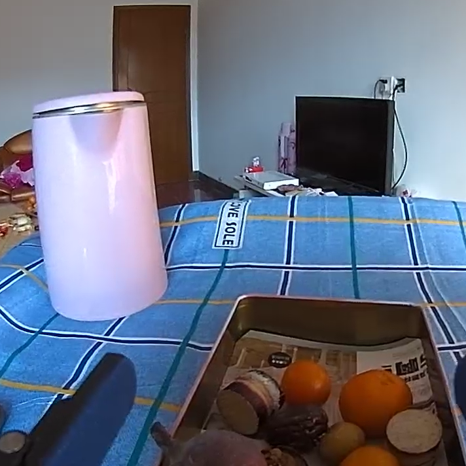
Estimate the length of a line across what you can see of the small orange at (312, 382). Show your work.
Physical span ~ 3.3 cm
Opposite edges: (281, 382), (331, 382)
Span in pixels = 331 - 281 = 50 px
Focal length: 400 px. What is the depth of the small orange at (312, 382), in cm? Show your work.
Depth = focal length * physical span / span in pixels = 400 * 3.3 / 50 = 26.4 cm
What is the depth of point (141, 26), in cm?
366.3
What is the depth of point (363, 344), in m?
0.329
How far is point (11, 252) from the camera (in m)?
0.435
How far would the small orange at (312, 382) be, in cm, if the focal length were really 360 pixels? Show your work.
Depth = focal length * physical span / span in pixels = 360 * 3.3 / 50 = 23.8 cm
